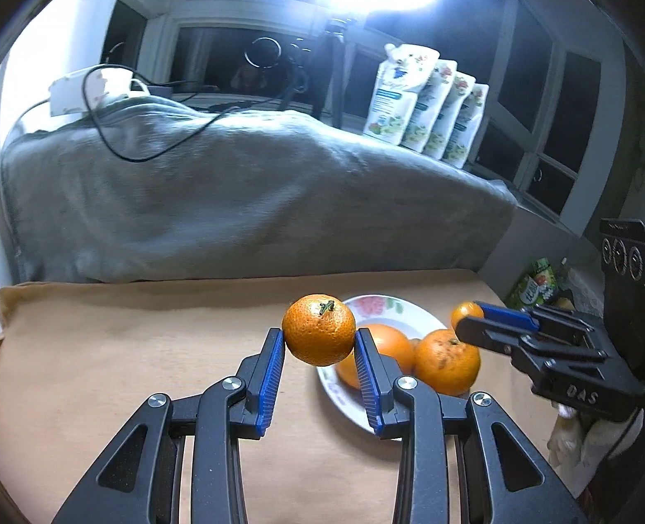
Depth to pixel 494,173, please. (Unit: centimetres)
Approximately 133.8 cm.
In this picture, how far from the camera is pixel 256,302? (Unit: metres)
Looks like 0.283 m.
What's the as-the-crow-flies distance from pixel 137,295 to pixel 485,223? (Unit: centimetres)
Around 54.4 cm.
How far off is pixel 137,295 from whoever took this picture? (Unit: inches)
About 9.3 in.
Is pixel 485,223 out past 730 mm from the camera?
no
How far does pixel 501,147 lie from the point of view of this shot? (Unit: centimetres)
The camera is 122.4 cm from pixel 501,147.
